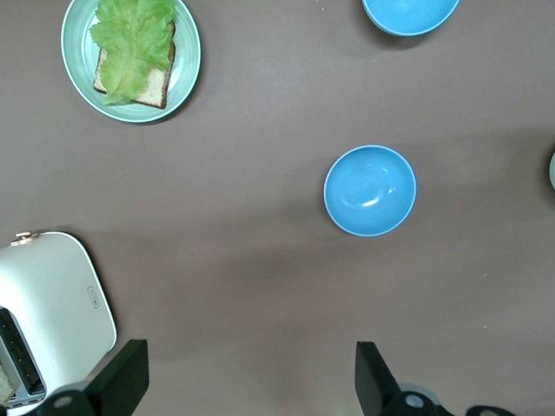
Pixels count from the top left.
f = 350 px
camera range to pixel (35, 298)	44 centimetres.
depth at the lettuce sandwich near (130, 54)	49 centimetres.
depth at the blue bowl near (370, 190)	55 centimetres.
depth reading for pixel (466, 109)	53 centimetres.
